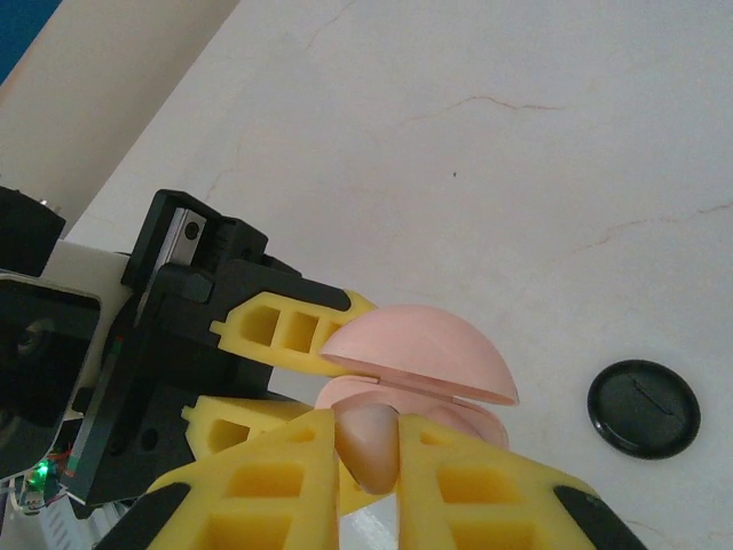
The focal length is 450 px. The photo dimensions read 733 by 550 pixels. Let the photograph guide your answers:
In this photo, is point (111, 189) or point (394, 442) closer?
point (394, 442)

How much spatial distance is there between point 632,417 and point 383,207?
0.731 ft

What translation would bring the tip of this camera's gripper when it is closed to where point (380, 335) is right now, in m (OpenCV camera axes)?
(0.002, -0.020, 0.006)

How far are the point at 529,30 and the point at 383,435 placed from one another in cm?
37.8

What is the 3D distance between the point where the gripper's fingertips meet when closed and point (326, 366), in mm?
32

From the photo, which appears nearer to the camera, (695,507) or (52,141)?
(695,507)

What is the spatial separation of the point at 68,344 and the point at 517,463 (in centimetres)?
11.6

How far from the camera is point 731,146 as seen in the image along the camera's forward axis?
26.2cm

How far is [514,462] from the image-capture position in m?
0.070

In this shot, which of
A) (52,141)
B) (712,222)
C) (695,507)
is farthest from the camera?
(52,141)

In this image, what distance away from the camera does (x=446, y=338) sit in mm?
99

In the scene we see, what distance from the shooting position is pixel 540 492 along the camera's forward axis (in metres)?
0.062

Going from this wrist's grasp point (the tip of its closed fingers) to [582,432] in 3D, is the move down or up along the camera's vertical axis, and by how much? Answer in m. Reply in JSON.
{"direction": "down", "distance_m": 0.055}

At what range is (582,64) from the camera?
325 millimetres

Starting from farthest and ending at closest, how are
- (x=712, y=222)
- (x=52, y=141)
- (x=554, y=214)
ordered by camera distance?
(x=52, y=141), (x=554, y=214), (x=712, y=222)

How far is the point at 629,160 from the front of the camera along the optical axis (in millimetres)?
286

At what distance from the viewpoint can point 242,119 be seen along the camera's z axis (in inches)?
19.47

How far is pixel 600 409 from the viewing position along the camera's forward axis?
0.762 ft

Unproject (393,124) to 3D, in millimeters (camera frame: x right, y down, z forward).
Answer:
(27, -129, 390)

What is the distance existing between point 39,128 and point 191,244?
0.571 meters

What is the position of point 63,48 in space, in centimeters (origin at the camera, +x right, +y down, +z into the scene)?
(-36.8, -27.6, 54.7)

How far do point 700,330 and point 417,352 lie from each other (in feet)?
0.726

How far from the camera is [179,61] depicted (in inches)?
25.27

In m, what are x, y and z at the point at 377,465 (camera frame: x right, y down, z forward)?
(0.003, 0.035, 0.081)

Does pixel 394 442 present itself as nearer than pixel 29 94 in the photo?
Yes

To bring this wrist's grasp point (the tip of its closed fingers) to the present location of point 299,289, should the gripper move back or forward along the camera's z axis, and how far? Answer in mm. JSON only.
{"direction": "forward", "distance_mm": 38}

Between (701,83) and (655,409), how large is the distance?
210 millimetres
